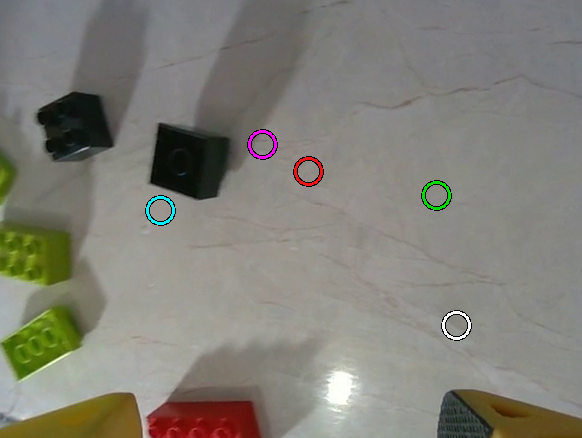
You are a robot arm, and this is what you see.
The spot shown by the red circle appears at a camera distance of 23.1 cm.
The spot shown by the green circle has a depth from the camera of 20.9 cm.
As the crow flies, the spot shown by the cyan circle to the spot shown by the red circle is 9.3 cm.
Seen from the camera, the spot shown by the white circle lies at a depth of 21.3 cm.
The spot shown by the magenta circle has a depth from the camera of 23.8 cm.
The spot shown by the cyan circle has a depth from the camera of 26.7 cm.
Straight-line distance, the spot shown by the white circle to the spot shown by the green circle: 6.0 cm.
